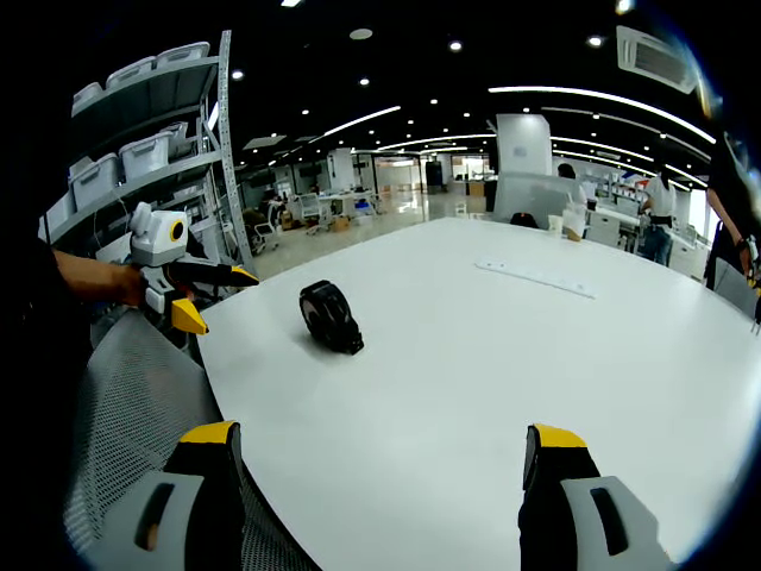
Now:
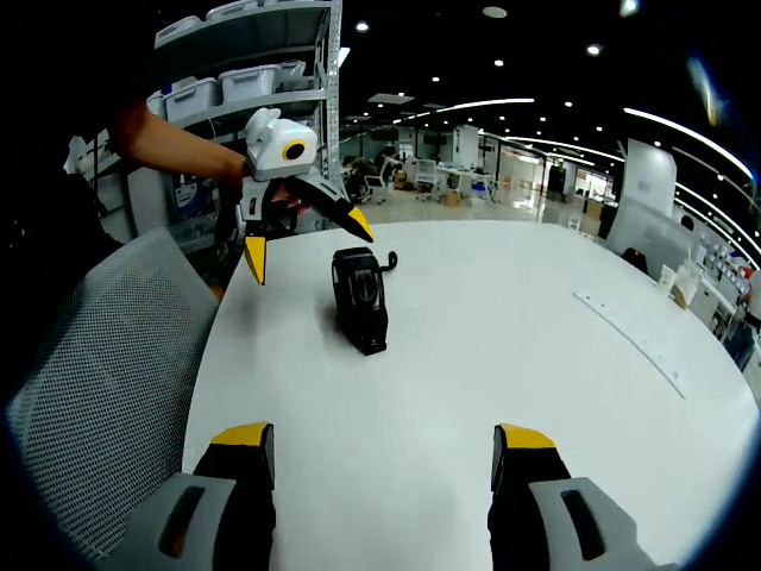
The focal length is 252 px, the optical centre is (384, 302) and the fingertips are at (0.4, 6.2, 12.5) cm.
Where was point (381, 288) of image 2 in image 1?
[346, 304]
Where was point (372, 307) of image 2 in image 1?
[344, 320]
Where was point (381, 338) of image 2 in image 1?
[359, 339]
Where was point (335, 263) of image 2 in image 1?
[306, 298]
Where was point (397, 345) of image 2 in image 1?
[370, 342]
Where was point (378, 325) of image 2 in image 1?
[353, 330]
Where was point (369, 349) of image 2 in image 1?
[353, 349]
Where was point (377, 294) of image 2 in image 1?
[346, 309]
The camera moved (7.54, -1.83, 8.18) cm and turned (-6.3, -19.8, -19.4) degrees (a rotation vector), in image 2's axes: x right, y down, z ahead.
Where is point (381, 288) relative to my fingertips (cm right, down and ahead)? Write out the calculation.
Same point in image 1: (346, 304)
Lens distortion: small
Corrected for the turn = (346, 304) rotated by (6.3, 19.8, 19.4) degrees = (439, 278)
Parallax in x = 439 - 381 = 58 px
Pixels from centre = 439 - 384 = 55 px
Depth = (focal length * move right - pixels from centre * move ahead) / parallax = (252 * 7.54 - 55 * 8.18) / 58 = (1900.08 - 449.9) / 58 = 1450.18 / 58 = 25.0 cm
Right of the camera = (x - centre x) * depth / focal length = (381 - 384) * 25.0 / 252 = -0.3 cm
Down from the camera = (y - centre y) * depth / focal length = (288 - 302) * 25.0 / 252 = -1.4 cm
From the fingertips = (right, down, depth) - fingertips = (-0.3, -1.4, 25.0) - (0.4, 6.2, 12.5) = (-0.7, -7.6, 12.5) cm
If I closed now, would that point be between the fingertips? no
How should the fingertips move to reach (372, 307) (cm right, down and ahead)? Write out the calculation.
Same point in image 1: (344, 320)
Lens distortion: small
Corrected for the turn = (344, 320) rotated by (6.3, 19.8, 19.4) degrees = (431, 293)
Parallax in x = 431 - 372 = 59 px
Pixels from centre = 431 - 384 = 47 px
Depth = (focal length * move right - pixels from centre * move ahead) / parallax = (252 * 7.54 - 47 * 8.18) / 59 = (1900.08 - 384.46) / 59 = 1515.62 / 59 = 25.7 cm
Right of the camera = (x - centre x) * depth / focal length = (372 - 384) * 25.7 / 252 = -1.2 cm
Down from the camera = (y - centre y) * depth / focal length = (307 - 302) * 25.7 / 252 = 0.5 cm
From the fingertips = (right, down, depth) - fingertips = (-1.2, 0.5, 25.7) - (0.4, 6.2, 12.5) = (-1.6, -5.7, 13.2) cm
If I closed now, would that point be between the fingertips? no
